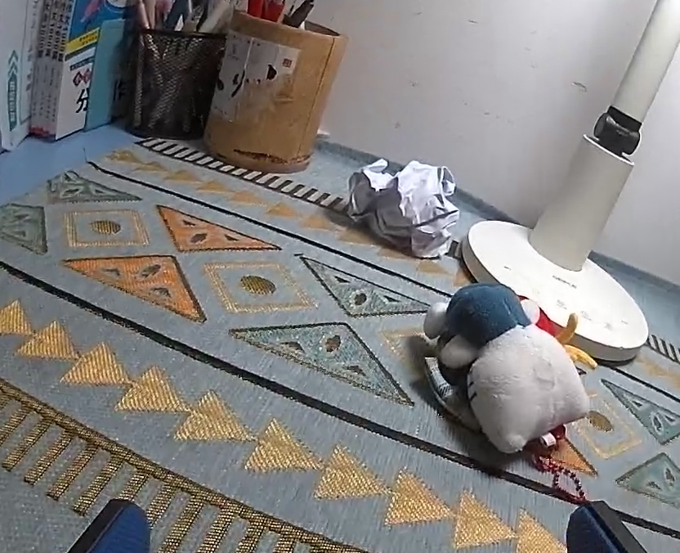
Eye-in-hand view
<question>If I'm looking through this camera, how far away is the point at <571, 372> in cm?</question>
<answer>20.5 cm</answer>
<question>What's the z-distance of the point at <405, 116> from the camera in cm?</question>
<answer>43.3 cm</answer>
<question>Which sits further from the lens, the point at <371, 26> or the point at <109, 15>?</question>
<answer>The point at <371, 26></answer>
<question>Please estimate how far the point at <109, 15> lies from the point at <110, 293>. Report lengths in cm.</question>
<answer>27.4 cm</answer>
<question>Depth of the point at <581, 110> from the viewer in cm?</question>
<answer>38.5 cm</answer>
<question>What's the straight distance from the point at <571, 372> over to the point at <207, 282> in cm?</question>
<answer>18.0 cm</answer>
